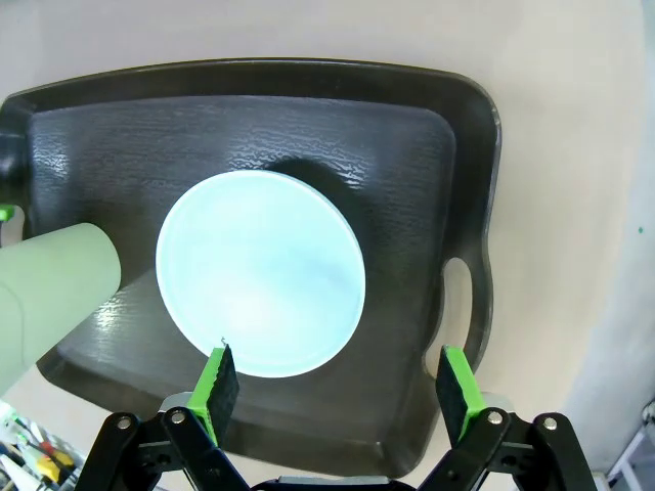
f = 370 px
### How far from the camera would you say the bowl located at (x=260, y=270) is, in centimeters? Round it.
19 cm

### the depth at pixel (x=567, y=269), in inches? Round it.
8 in

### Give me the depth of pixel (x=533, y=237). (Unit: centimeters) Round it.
21 cm

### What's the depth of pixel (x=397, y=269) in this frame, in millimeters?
228 mm

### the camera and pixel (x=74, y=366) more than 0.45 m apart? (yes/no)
no

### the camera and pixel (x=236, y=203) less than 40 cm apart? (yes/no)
yes

